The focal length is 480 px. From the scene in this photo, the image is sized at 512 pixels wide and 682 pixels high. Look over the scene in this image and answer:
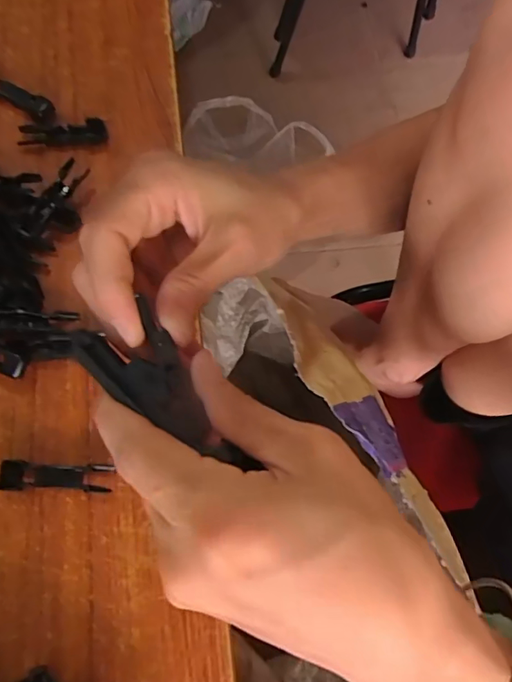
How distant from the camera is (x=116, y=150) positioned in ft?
1.008

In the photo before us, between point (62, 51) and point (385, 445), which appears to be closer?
point (385, 445)

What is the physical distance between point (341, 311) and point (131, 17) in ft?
0.978

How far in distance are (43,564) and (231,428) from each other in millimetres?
144

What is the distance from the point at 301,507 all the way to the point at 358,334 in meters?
0.312

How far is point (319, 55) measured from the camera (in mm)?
1132

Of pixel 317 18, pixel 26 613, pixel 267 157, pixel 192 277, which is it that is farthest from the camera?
pixel 317 18

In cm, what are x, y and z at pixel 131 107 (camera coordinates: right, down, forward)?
(-8.6, -16.1, 32.0)

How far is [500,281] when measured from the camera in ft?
0.682

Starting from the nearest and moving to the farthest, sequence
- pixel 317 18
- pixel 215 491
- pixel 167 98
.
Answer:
pixel 215 491, pixel 167 98, pixel 317 18

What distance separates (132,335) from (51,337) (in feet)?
0.381

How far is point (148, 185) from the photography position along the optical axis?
0.176 metres

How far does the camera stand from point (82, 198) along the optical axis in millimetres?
295

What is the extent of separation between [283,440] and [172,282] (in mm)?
71

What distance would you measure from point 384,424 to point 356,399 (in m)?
0.022

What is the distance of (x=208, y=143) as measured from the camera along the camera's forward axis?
761 mm

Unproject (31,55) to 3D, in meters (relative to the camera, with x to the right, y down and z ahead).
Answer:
(-0.162, -0.206, 0.331)

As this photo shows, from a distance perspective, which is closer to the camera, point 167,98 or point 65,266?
point 65,266

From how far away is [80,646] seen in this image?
224 mm

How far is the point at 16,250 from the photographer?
0.273 meters

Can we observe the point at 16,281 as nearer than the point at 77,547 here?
No

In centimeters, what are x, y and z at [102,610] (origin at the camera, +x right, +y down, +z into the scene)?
(-7.3, 12.8, 22.9)

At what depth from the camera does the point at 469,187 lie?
0.196 meters
